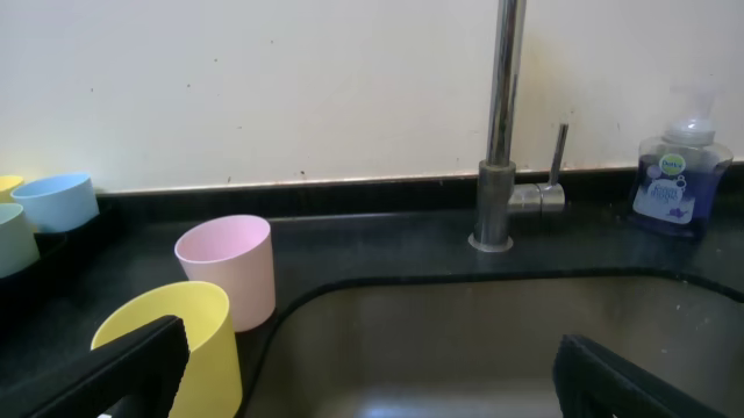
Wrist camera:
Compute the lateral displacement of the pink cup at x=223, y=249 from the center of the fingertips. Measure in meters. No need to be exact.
0.16 meters left
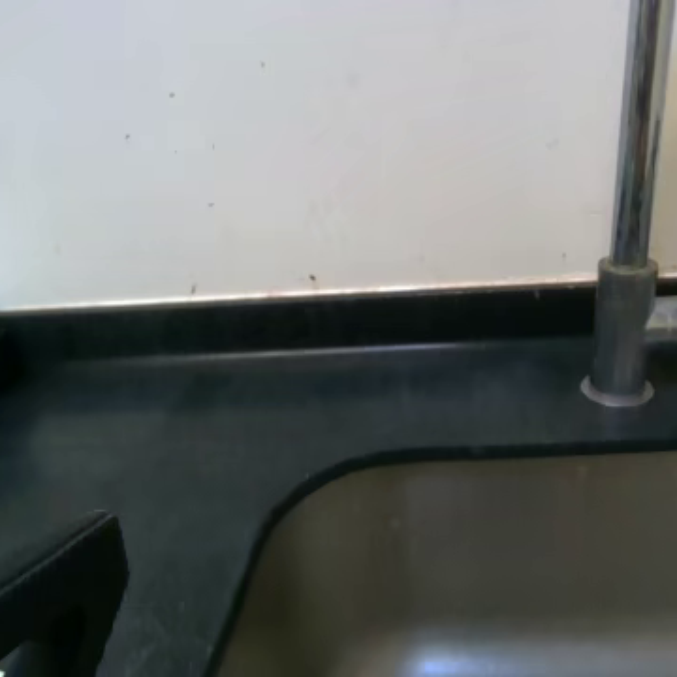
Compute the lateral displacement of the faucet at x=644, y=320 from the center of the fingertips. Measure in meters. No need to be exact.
0.12 meters right
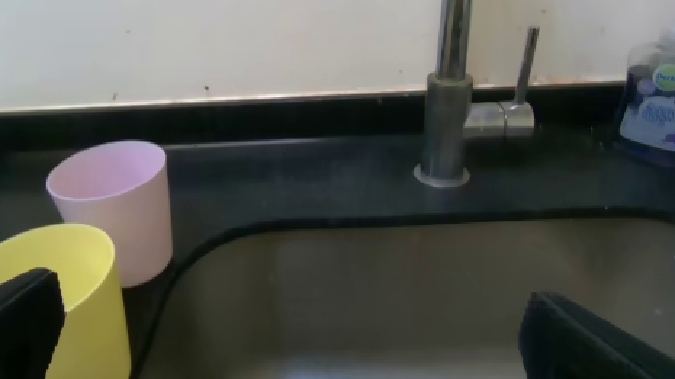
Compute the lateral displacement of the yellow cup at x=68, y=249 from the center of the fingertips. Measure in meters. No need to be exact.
0.14 meters left
